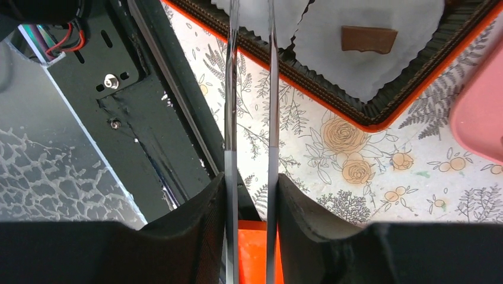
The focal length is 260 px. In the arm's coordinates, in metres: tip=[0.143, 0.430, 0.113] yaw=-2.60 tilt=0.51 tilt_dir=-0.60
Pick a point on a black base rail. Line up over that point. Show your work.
Black base rail: pixel (148, 118)
Where the gripper would land: (278, 121)
Offset right in the picture ≈ -0.139 m
Offset up in the picture ≈ -0.006 m
Picture right, in the arm's axes = (cos(yaw), sin(yaw)) = (cos(-2.60), sin(-2.60)) = (-0.857, -0.516)
Picture up, in the arm's axes = (-sin(yaw), cos(yaw)) = (0.516, -0.857)
Move = offset right · picture right + offset up · picture up = -0.139 · (-0.857, -0.516) + (-0.006) · (0.516, -0.857) = (0.116, 0.077) m
Goal = tip + move = (0.143, 0.430) + (0.116, 0.077) = (0.259, 0.507) m
Length of the move = √(0.116² + 0.077²) = 0.139 m
Lined up before the move (within 0.02 m)? 0.139 ≥ 0.02, so no
